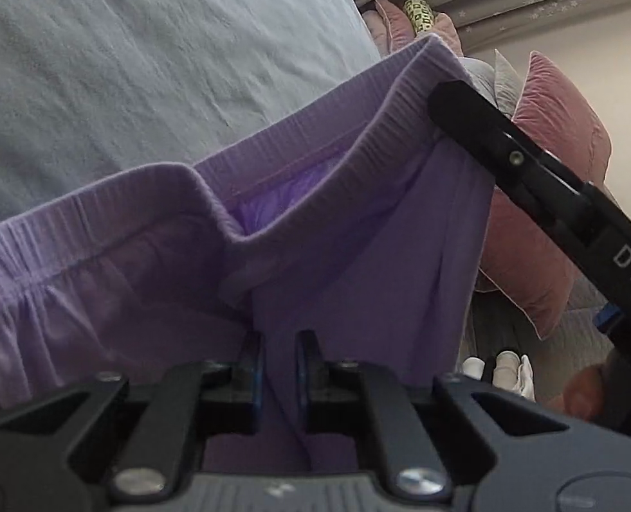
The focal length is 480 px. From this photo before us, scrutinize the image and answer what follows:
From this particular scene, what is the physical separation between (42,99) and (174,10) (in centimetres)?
14.9

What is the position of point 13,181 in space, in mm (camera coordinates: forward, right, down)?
(128, -94, -22)

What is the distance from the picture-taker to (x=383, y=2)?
2.04m

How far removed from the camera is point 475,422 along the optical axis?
3.03 inches

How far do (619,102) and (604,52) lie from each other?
41.8 cm

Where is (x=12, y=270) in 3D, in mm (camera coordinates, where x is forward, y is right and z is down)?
(112, -82, 5)

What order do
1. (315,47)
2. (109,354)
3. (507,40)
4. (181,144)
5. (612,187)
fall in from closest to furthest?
(109,354), (181,144), (315,47), (612,187), (507,40)

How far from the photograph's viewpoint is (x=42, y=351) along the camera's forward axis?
0.12 metres

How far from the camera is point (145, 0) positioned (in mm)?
230

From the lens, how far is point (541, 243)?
0.98 metres

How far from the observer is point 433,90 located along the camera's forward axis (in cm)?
14.4

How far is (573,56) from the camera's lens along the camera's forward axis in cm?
205.8

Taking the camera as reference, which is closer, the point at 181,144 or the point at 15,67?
the point at 15,67

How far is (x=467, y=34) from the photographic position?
2.28 m

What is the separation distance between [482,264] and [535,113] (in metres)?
0.40

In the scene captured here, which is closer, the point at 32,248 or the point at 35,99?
the point at 32,248

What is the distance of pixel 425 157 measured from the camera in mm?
154

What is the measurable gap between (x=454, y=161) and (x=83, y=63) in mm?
151

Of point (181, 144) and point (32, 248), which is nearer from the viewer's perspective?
point (32, 248)

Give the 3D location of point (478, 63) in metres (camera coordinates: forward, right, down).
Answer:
(1.343, 0.512, -0.585)

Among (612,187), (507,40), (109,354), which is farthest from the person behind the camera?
(507,40)

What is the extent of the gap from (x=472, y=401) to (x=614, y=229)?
0.10m
